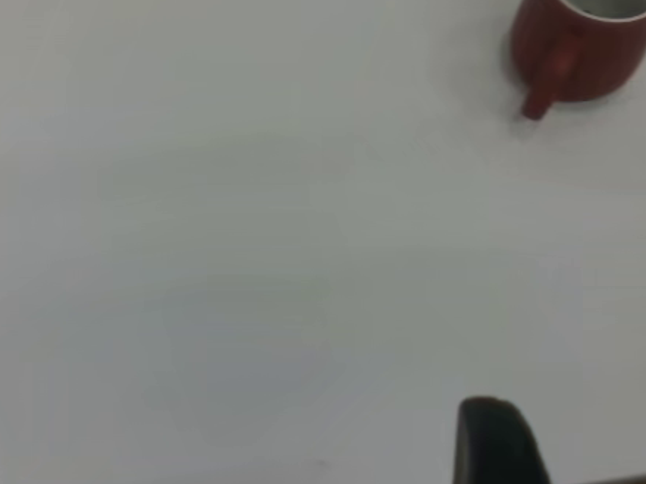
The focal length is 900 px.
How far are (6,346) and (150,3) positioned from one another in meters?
0.28

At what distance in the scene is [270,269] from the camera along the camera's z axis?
0.57 m

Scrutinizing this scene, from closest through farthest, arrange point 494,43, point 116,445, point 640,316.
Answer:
point 116,445 → point 640,316 → point 494,43

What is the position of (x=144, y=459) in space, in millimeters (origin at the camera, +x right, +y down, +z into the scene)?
(-103, 126, 519)

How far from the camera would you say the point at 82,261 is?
1.878 feet

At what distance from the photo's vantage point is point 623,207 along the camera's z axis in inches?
23.72

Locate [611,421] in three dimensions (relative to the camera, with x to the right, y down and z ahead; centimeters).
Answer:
(17.1, 10.7, 53.8)

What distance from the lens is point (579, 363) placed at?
55.4 centimetres

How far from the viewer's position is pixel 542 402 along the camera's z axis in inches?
21.34

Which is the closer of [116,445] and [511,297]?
[116,445]

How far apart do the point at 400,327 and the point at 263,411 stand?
100mm

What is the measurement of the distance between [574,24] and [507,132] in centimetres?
9.0

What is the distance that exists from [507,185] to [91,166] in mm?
279

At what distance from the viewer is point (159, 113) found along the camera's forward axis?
0.62m

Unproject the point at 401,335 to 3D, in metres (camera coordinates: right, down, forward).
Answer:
(0.049, 0.058, 0.558)

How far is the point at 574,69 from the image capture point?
1.950 feet

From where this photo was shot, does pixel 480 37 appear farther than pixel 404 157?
Yes

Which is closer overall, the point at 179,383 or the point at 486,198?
the point at 179,383

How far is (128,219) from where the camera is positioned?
1.925 feet

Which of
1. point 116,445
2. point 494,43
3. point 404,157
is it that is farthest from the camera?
point 494,43

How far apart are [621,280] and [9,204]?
1.307 ft

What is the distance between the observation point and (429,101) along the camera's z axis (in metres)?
0.64

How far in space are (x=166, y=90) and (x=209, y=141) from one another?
2.06 inches
